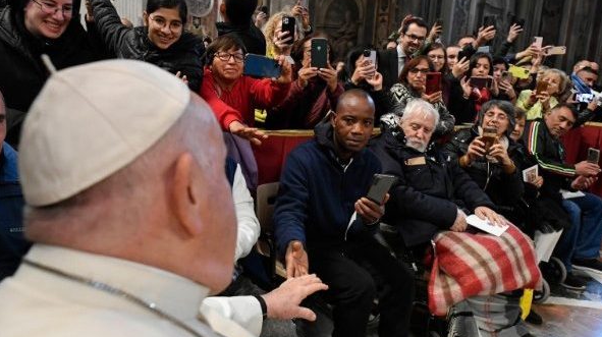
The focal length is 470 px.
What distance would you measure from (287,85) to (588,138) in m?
5.56

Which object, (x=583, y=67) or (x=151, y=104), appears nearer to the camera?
(x=151, y=104)

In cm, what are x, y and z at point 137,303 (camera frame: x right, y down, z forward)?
(-25, 21, 71)

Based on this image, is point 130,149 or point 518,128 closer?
point 130,149

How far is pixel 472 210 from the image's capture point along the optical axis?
3638mm

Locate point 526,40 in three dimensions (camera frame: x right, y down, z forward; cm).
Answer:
(723, -413, 1545)

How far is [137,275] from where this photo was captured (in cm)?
72

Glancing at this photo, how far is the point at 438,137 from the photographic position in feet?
13.2

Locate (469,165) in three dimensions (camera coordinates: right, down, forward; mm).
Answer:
(1345, -24, 3829)

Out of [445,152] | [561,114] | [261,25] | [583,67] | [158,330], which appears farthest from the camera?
[583,67]

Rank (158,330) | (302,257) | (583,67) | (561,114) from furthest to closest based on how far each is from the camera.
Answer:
1. (583,67)
2. (561,114)
3. (302,257)
4. (158,330)

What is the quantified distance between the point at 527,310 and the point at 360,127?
6.04 feet

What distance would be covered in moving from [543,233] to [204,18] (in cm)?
582

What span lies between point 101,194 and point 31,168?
127 millimetres

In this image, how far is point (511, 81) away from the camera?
6460mm

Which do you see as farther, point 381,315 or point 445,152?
point 445,152

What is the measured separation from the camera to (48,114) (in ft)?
2.36

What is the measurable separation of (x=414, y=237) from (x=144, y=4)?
5.29m

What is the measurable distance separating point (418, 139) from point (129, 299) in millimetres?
2928

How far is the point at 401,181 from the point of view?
3.36 meters

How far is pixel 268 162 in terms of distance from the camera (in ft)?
11.2

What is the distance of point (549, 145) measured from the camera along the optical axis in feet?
15.7

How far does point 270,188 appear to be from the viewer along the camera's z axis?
3.17 m
